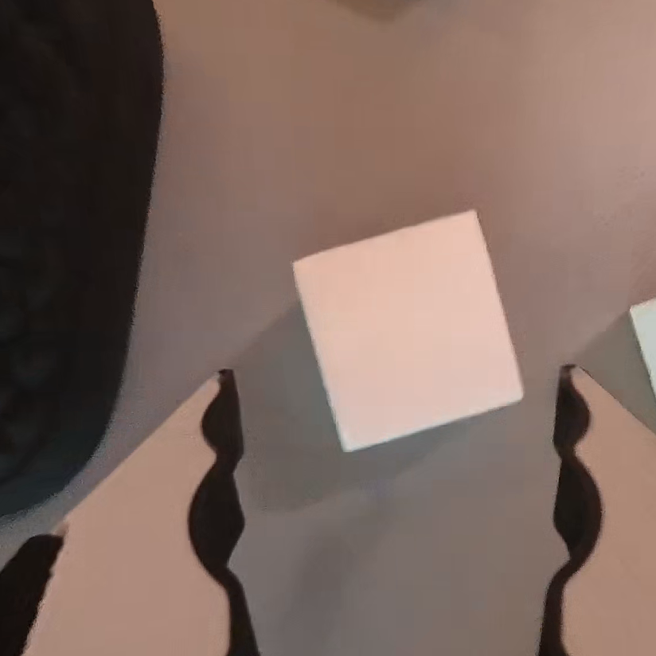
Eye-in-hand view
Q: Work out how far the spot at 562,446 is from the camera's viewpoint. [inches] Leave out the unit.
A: 4.8
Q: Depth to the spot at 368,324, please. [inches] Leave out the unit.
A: 6.4
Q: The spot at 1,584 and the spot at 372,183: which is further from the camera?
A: spot at 372,183
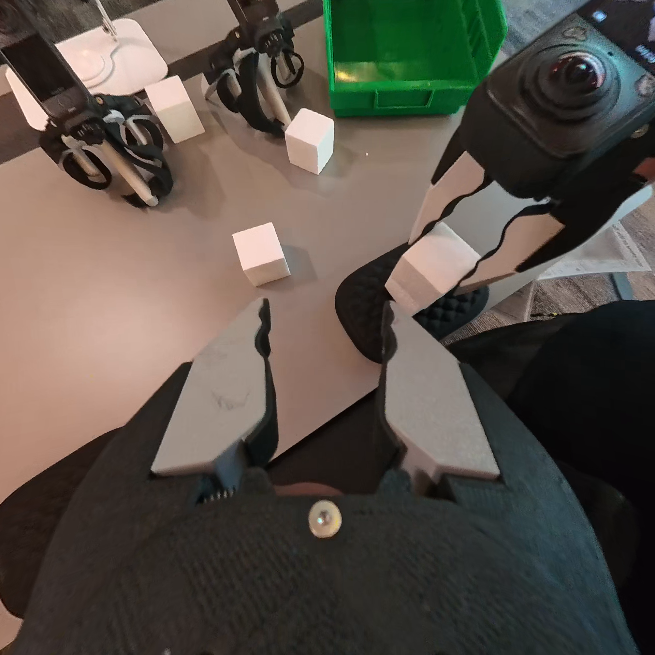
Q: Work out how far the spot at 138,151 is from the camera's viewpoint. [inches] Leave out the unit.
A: 13.4
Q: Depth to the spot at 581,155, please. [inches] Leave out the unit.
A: 3.3
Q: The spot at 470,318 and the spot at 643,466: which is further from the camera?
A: spot at 470,318
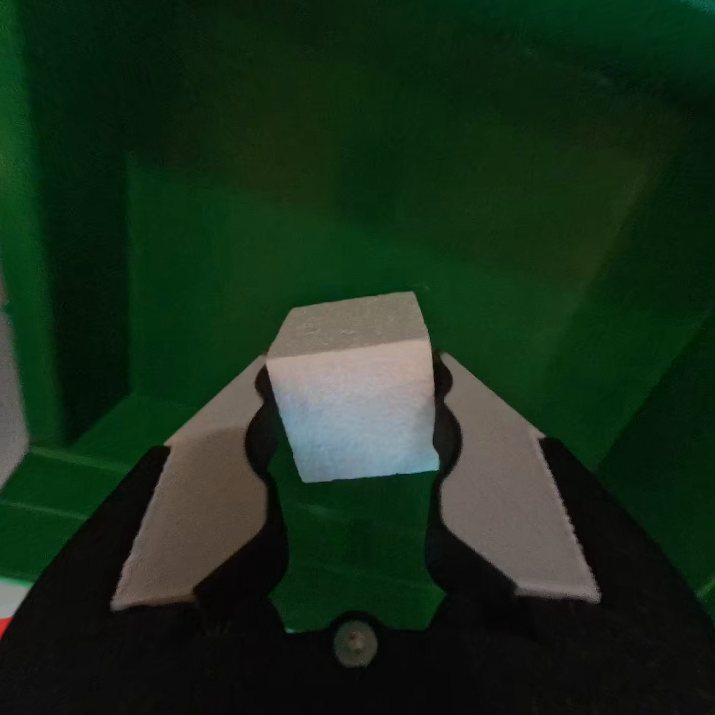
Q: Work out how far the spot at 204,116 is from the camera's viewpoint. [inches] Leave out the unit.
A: 6.4
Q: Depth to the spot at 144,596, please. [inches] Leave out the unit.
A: 2.3
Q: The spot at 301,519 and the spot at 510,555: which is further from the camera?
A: spot at 301,519
